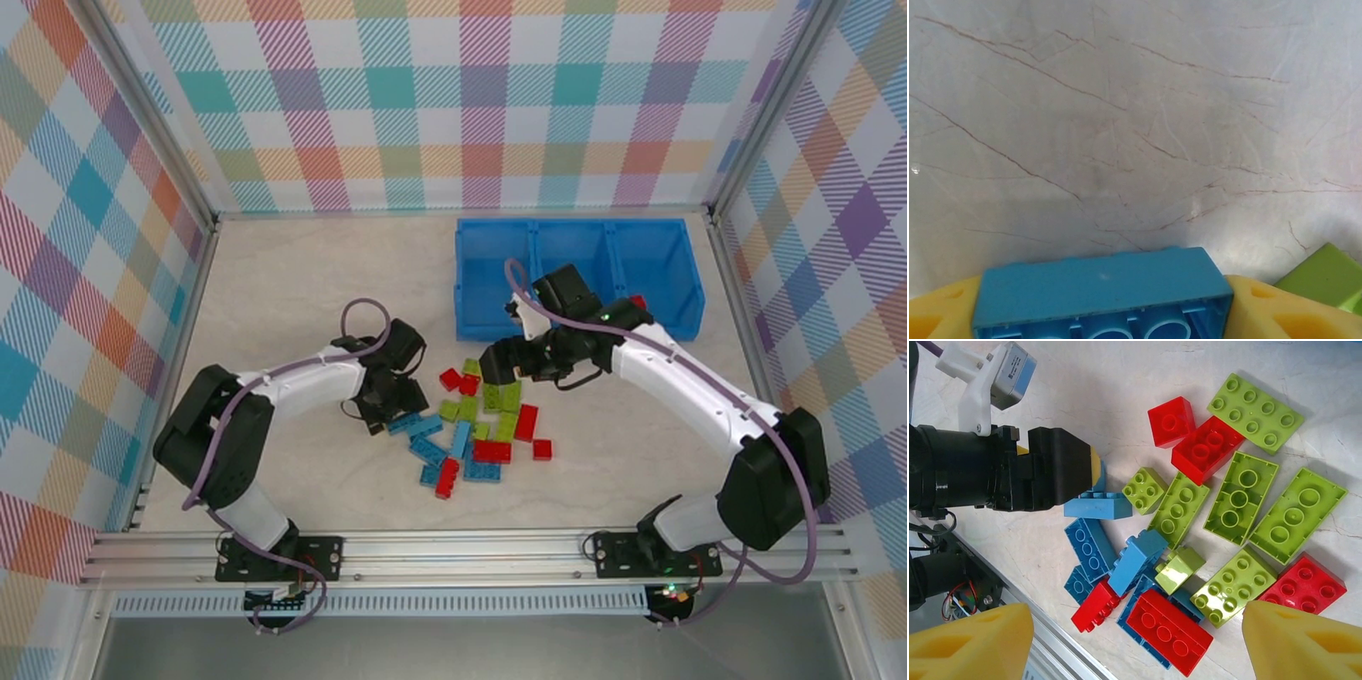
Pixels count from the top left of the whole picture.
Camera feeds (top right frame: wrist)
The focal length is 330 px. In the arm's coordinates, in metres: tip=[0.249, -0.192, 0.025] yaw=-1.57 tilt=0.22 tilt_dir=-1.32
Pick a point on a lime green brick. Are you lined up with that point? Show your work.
Lime green brick: pixel (1334, 280)
Going straight down, the gripper lands at: (1105, 296)
Offset right in the image ~ 0.075 m
Offset up in the image ~ -0.006 m (measured parallel to the ground, though from here the point appears above the landing spot)
Image right, in the arm's axes = (cos(yaw), sin(yaw)) = (cos(-1.57), sin(-1.57)) = (0.001, -1.000)
Image up, in the arm's axes = (-sin(yaw), cos(yaw)) = (1.000, 0.001)
Move = offset right * image right + offset up * image up = 0.075 * (0.001, -1.000) + (-0.006) * (1.000, 0.001) = (-0.006, -0.075) m
Goal = tip + move = (0.249, -0.192) + (-0.006, -0.075) = (0.243, -0.267) m
Length of the move = sqrt((-0.006)**2 + (-0.075)**2) = 0.075 m
Lined up (within 0.02 m)? 0.075 >= 0.02, so no
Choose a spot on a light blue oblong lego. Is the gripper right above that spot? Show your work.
Light blue oblong lego: pixel (1099, 289)
Going straight down, the gripper lands at: (1105, 296)
Offset right in the image ~ -0.004 m
Offset up in the image ~ 0.010 m
Image right, in the arm's axes = (cos(yaw), sin(yaw)) = (cos(-1.57), sin(-1.57)) = (0.001, -1.000)
Image up, in the arm's axes = (-sin(yaw), cos(yaw)) = (1.000, 0.001)
Move = offset right * image right + offset up * image up = -0.004 * (0.001, -1.000) + 0.010 * (1.000, 0.001) = (0.010, 0.004) m
Goal = tip + move = (0.249, -0.192) + (0.010, 0.004) = (0.259, -0.188) m
Length of the move = sqrt(0.010**2 + 0.004**2) = 0.011 m
Lined up (within 0.02 m)? 0.011 < 0.02, so yes
